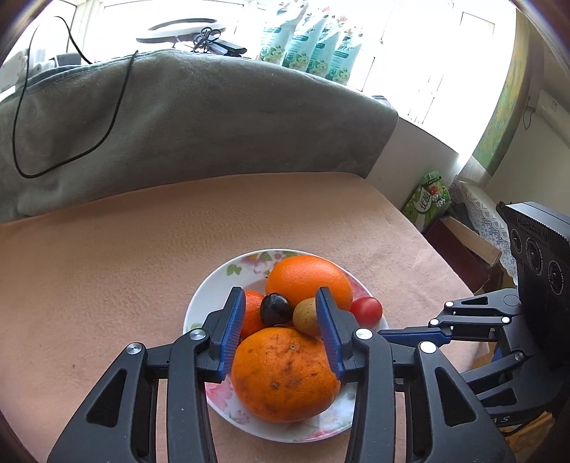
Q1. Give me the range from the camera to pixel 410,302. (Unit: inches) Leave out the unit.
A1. 9.8

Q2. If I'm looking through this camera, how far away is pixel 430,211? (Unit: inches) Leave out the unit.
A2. 25.5

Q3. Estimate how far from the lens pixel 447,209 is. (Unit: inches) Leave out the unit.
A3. 29.3

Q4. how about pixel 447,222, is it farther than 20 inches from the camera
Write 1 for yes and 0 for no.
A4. 1

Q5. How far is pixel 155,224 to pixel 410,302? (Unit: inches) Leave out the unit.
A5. 13.5

